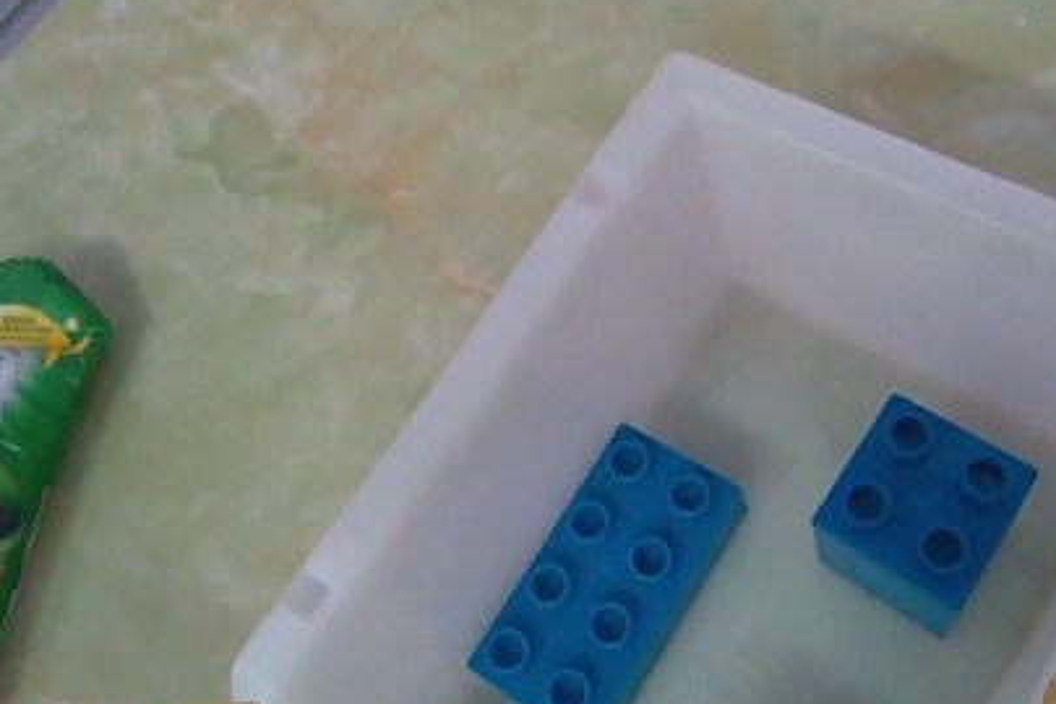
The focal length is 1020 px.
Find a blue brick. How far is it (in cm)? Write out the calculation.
Location: (577, 640)
Opposite edges: (543, 546), (673, 624)
Size in the image = √((673 - 543)² + (624 - 546)²) = 152 px
Real size ≈ 3.3 cm
Distance from the camera = focal length · real size / size in the image = 1020 · 3.3 / 152 = 22.1 cm
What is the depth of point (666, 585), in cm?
21.6
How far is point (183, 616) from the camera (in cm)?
26.1
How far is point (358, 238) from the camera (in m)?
0.30
